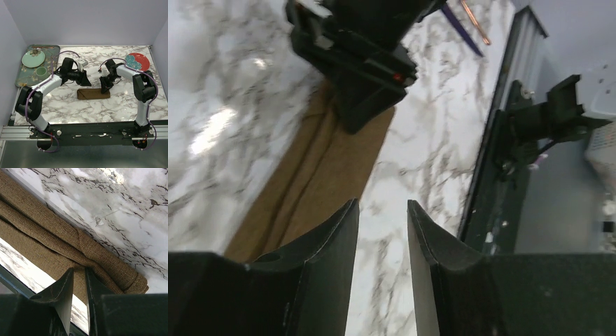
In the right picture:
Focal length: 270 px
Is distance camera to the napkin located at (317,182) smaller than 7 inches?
no
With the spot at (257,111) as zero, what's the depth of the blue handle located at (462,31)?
8.2 inches
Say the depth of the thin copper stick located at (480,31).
19.3 inches
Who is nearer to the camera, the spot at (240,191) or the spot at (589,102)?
the spot at (240,191)
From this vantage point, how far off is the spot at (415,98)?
14.7 inches
